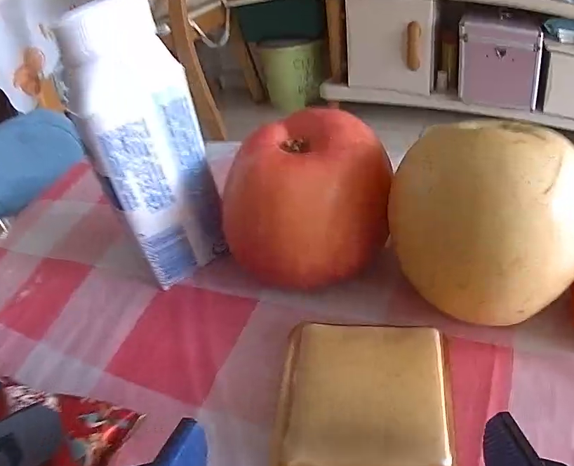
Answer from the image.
> whats closer to the camera the spot at pixel (215,278) or the spot at pixel (323,428)
the spot at pixel (323,428)
> How much deeper does the spot at pixel (106,41) sit in the image than the spot at pixel (412,453)?
approximately 0.025 m
> Give me the depth of the spot at pixel (337,356).
approximately 0.145 m
> Camera-to-flat gold packet at (365,402) range?
approximately 0.130 m
